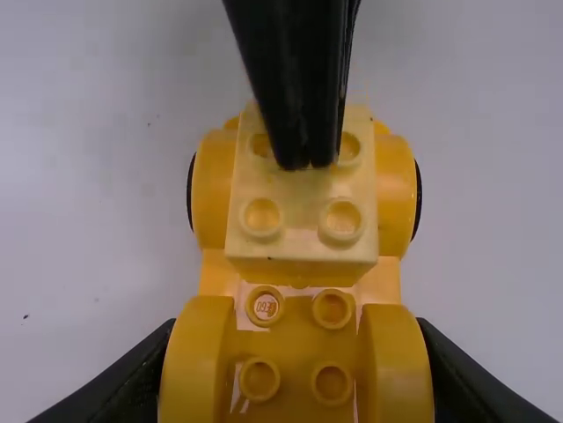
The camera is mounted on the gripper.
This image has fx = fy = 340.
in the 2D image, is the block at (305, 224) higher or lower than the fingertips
higher

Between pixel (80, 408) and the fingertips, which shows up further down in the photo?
pixel (80, 408)

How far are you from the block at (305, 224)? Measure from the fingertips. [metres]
0.041 metres

